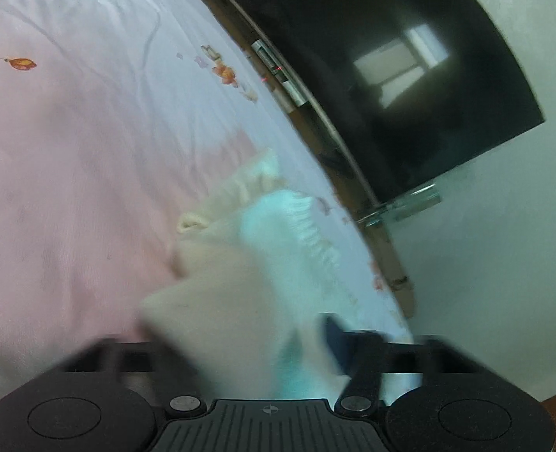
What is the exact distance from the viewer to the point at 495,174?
91.9cm

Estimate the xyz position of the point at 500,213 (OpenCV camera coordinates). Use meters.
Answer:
(0.935, -0.072, 0.960)

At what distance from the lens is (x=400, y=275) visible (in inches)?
42.14

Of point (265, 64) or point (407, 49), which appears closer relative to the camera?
point (407, 49)

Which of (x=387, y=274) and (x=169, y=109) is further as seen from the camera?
(x=387, y=274)

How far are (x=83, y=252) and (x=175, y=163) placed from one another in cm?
9.5

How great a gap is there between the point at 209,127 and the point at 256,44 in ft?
2.56

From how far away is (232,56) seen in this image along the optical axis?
36.9 centimetres

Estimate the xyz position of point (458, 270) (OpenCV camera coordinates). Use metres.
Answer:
(0.803, 0.179, 1.099)

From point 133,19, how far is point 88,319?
0.27m

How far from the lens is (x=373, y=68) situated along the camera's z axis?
0.74 m

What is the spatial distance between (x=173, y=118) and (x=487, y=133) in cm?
87.8

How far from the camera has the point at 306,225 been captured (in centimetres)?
28.1

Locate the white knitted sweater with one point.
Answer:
(255, 291)

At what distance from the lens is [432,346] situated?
8.5 cm

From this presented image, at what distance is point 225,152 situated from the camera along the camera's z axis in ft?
0.79

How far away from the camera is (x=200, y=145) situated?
8.49 inches

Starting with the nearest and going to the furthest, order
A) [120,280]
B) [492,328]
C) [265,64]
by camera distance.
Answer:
[120,280], [265,64], [492,328]
